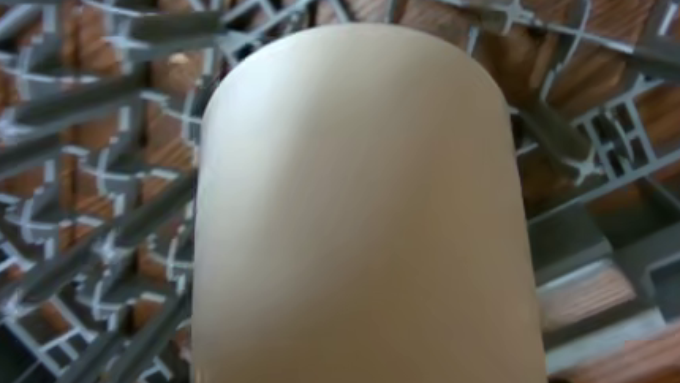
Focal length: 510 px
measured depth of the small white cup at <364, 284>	7 cm
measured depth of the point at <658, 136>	23 cm
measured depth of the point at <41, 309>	31 cm
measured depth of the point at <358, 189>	8 cm
